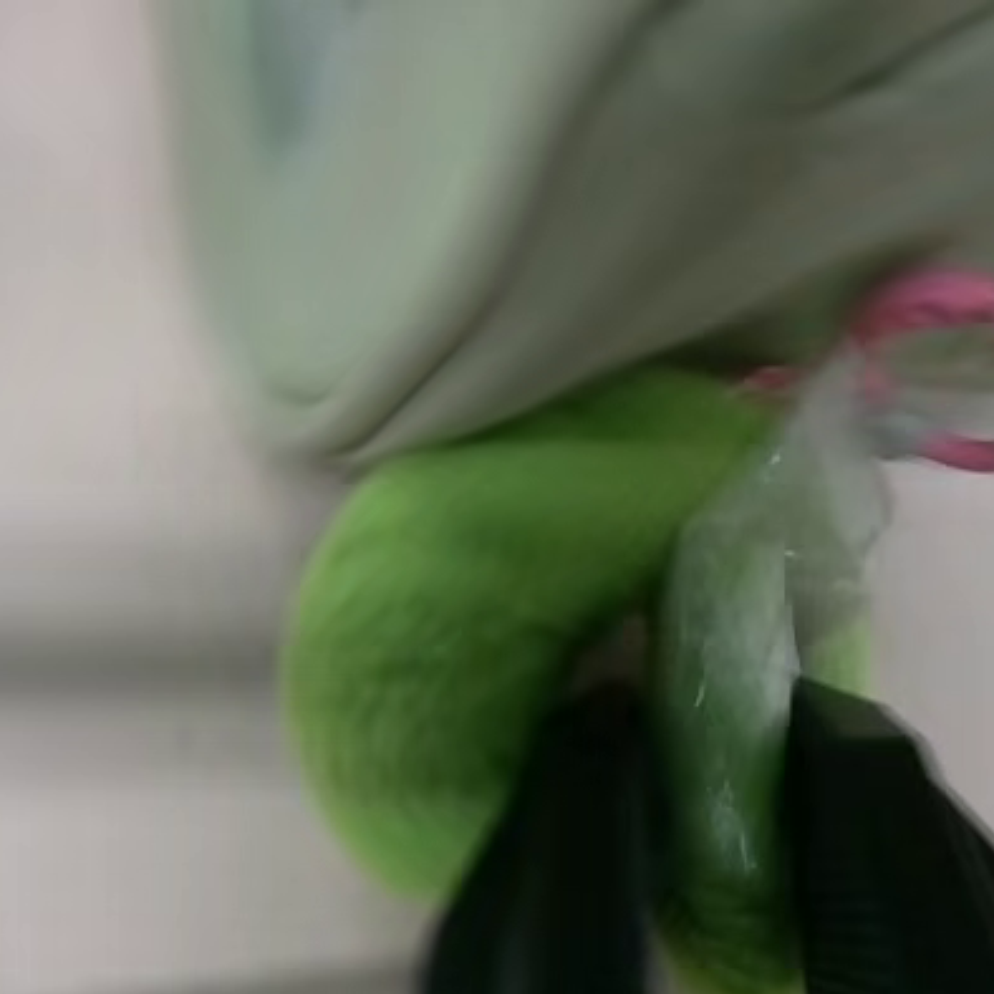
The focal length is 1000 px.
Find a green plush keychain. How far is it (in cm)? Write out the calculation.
Pixel: (475, 606)
Edges: (323, 809), (606, 386)
Span in the image = √((606 - 323)² + (809 - 386)²) = 509 px
Real span ≈ 4.7 cm
Distance = focal length · real span / span in the image = 1000 · 4.7 / 509 = 9.2 cm
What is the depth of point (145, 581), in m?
0.092
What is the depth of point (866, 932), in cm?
6.8
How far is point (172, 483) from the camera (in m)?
0.095
